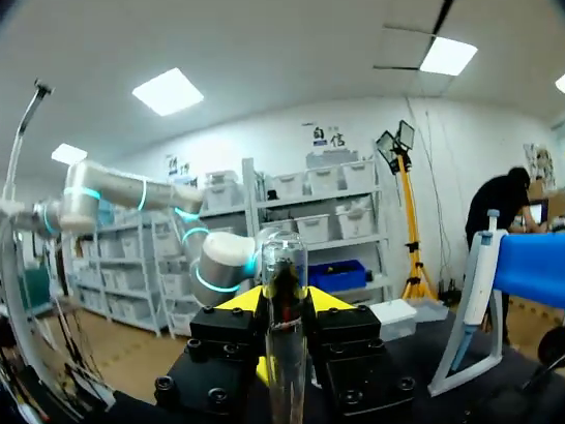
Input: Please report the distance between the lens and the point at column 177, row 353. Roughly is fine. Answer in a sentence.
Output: The point at column 177, row 353 appears at a camera distance of 64 in.
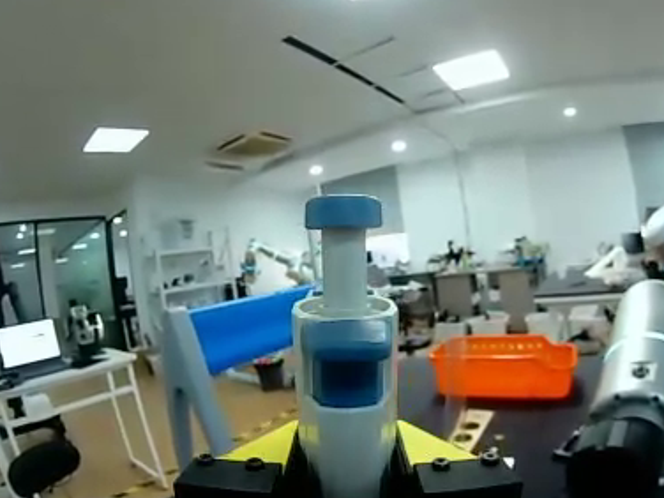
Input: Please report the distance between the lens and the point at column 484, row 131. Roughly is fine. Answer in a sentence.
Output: The point at column 484, row 131 appears at a camera distance of 179 in.
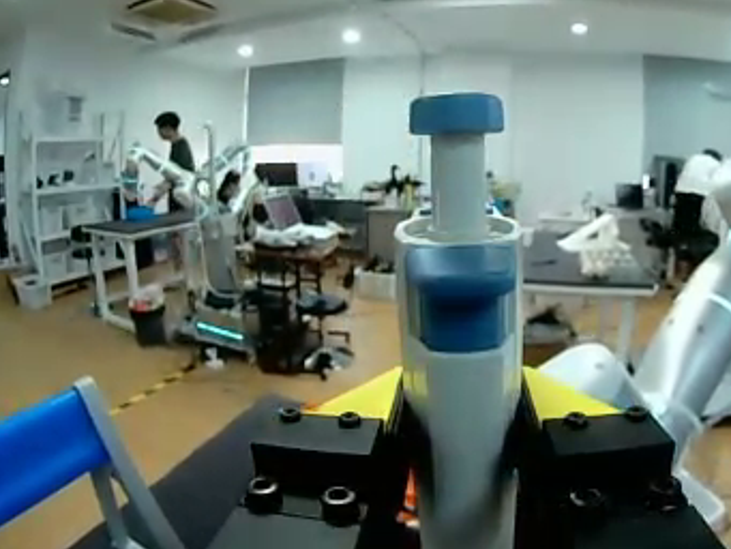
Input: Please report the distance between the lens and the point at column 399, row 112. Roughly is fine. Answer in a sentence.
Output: The point at column 399, row 112 appears at a camera distance of 203 in.
